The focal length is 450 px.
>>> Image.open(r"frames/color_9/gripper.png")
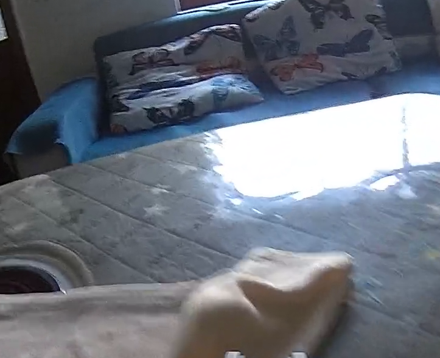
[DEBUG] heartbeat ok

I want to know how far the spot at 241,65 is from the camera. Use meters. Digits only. 1.91
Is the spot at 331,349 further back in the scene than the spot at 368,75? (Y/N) N.
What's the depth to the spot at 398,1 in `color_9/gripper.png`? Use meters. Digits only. 1.91
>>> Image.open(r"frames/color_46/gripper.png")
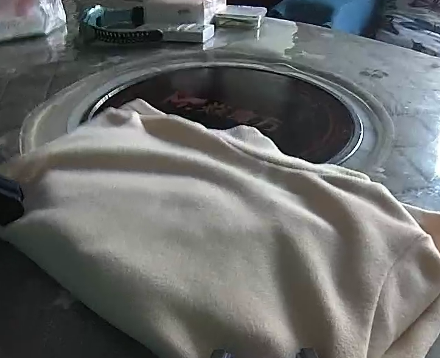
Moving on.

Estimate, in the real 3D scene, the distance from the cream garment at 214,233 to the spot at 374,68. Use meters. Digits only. 0.39
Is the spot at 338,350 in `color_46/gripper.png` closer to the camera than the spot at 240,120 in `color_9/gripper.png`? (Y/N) Y.
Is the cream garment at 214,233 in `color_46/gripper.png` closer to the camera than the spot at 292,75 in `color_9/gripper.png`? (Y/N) Y.
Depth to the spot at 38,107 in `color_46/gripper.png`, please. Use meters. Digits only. 0.40
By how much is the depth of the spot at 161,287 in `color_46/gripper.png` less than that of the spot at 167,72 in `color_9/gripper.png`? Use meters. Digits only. 1.69
